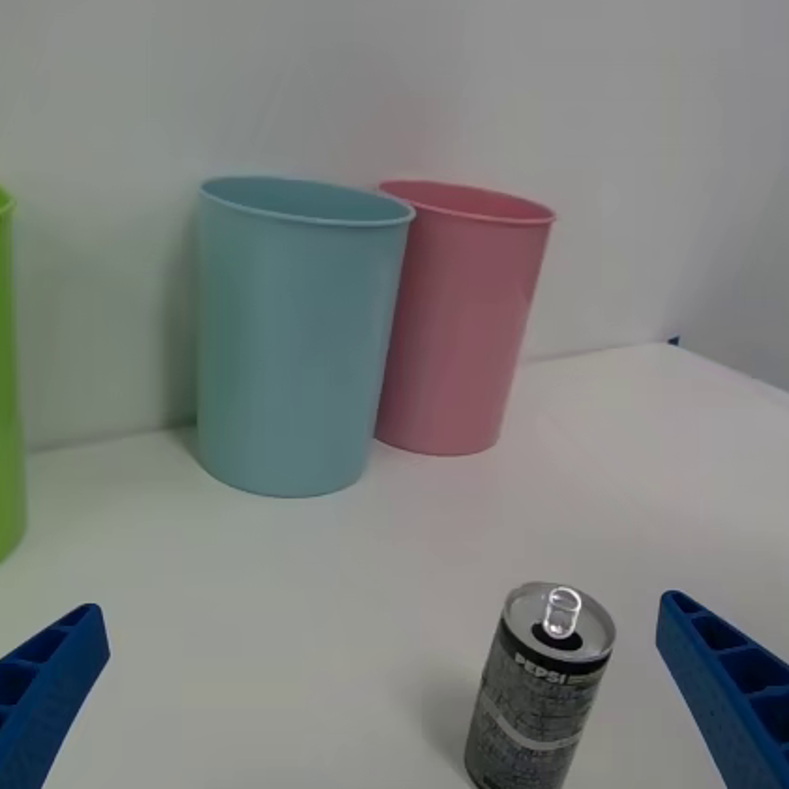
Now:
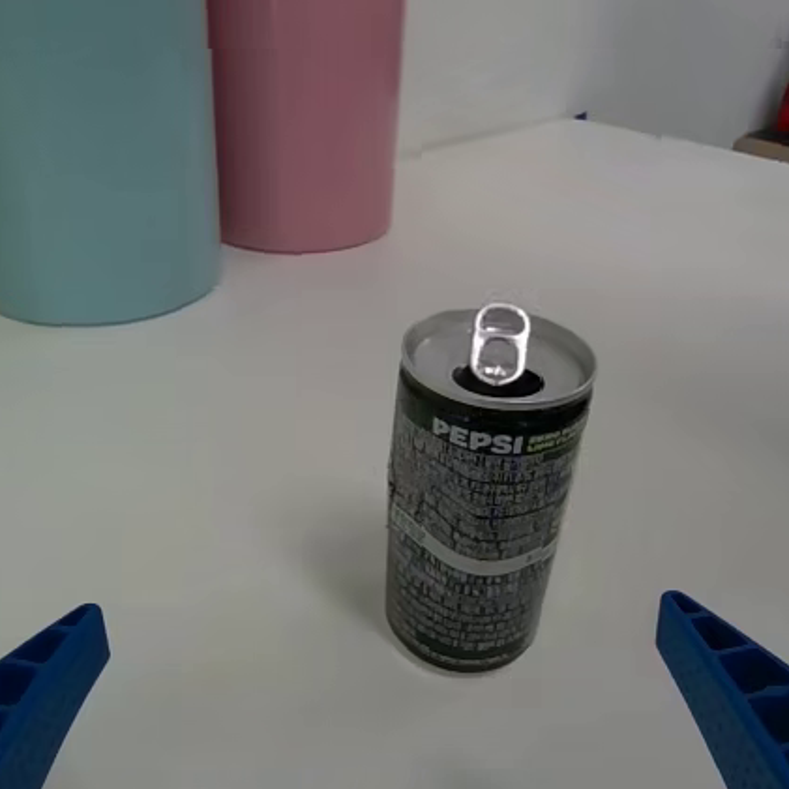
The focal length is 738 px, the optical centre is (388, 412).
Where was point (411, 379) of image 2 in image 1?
[506, 627]
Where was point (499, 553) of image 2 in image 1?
[543, 737]
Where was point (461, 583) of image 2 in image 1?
[517, 751]
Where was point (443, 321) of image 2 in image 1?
[530, 588]
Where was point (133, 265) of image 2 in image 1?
[314, 459]
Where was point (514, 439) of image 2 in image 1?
[560, 675]
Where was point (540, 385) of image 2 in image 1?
[580, 644]
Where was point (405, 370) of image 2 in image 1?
[504, 619]
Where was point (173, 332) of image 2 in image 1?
[332, 511]
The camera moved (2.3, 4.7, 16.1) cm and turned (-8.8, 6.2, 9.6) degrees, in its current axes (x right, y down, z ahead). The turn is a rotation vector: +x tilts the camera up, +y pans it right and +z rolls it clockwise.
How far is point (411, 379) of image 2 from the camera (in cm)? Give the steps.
In image 1: (506, 627)
Lens distortion: small
With the camera's turn undone = (506, 627) rotated by (8.8, -6.2, -9.6) degrees = (446, 492)
Disparity in y = 492 - 379 = 113 px
Pixels from centre = 492 - 412 = 80 px
Depth = (focal length * move down - pixels from centre * move ahead) / disparity = (738 * 4.7 - 80 * 16.1) / 113 = (3468.6 - 1288) / 113 = 2180.6 / 113 = 19.3 cm
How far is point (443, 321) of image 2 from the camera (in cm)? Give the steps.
In image 1: (530, 588)
Lens distortion: small
With the camera's turn undone = (530, 588) rotated by (8.8, -6.2, -9.6) degrees = (464, 452)
Disparity in y = 452 - 321 = 131 px
Pixels from centre = 452 - 412 = 40 px
Depth = (focal length * move down - pixels from centre * move ahead) / disparity = (738 * 4.7 - 40 * 16.1) / 131 = (3468.6 - 644) / 131 = 2824.6 / 131 = 21.6 cm
